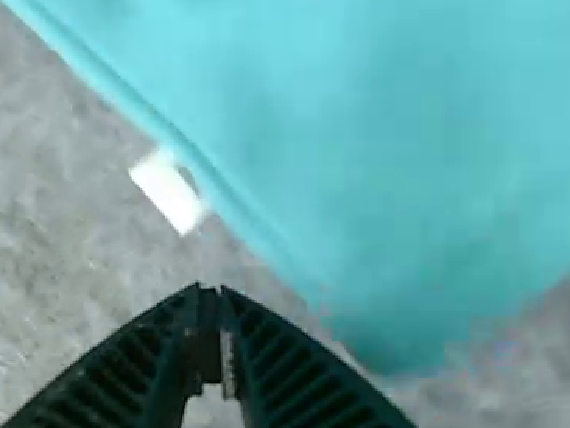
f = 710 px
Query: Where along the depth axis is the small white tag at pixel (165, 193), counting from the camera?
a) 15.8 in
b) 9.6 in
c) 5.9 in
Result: c
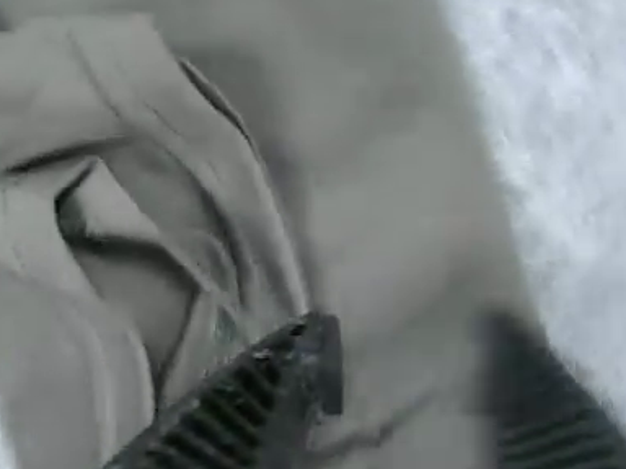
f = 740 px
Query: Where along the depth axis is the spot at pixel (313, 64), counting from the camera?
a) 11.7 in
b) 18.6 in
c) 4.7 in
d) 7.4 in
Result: d
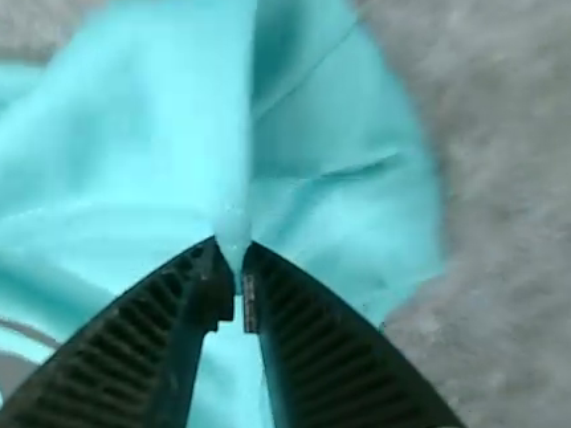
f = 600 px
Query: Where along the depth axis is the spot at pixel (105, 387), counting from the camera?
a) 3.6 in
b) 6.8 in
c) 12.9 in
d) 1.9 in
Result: a
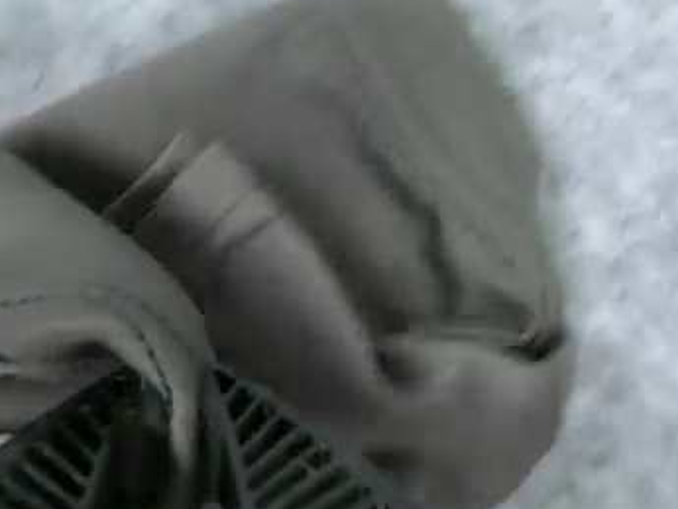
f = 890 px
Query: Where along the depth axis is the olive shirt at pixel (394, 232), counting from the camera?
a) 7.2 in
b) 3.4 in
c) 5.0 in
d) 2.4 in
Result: a
